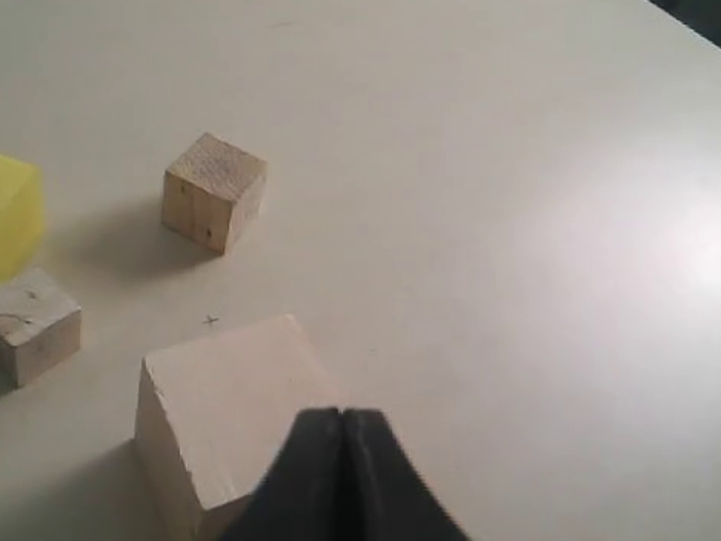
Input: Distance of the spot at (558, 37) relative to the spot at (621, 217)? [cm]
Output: 26.5 cm
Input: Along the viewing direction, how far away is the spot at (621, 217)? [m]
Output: 0.637 m
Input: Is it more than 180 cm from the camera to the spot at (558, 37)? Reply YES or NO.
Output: NO
